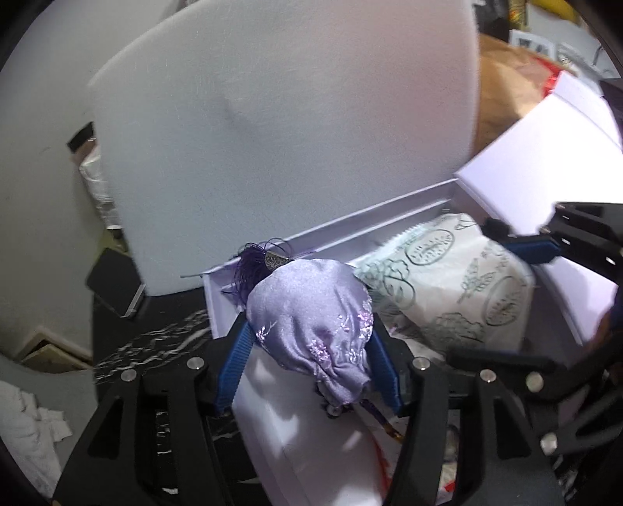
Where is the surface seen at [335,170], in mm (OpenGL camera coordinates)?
(14, 45, -126)

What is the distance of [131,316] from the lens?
172 millimetres

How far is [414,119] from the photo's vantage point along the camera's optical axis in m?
0.11

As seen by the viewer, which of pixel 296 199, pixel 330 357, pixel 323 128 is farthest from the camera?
pixel 296 199

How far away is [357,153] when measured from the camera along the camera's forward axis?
4.75 inches

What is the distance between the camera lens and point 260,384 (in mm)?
133

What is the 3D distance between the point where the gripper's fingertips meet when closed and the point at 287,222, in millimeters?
55

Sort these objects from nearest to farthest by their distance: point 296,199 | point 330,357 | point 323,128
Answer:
point 330,357
point 323,128
point 296,199

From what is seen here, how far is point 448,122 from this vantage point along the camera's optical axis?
4.30 inches

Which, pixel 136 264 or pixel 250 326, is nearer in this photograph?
pixel 250 326

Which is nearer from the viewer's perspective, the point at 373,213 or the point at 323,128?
the point at 323,128

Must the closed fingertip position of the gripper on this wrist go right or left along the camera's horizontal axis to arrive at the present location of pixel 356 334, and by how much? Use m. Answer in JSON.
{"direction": "right", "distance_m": 0.019}

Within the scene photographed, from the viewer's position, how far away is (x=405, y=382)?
6.6 cm

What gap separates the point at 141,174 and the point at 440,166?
0.614 ft

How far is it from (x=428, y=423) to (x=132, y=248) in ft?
0.65

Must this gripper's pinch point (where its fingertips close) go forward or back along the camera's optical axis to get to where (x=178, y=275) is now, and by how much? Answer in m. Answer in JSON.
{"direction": "forward", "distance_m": 0.024}

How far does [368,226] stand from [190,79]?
5.43 inches

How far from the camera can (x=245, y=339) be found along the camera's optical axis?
93 millimetres

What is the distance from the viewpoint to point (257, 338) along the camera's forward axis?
3.84 inches

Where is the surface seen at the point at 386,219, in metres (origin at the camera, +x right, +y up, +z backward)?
(0.049, 0.021, -0.147)

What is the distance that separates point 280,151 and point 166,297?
0.16 metres

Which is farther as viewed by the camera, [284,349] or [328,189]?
[328,189]

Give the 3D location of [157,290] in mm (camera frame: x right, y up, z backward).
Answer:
(-122, -30, -161)

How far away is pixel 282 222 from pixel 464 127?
130 millimetres

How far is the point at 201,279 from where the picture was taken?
0.16 meters

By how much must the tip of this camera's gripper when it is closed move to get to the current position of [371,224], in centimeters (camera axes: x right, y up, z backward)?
(3.9, 5.3, -1.7)

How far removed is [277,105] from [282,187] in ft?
0.15
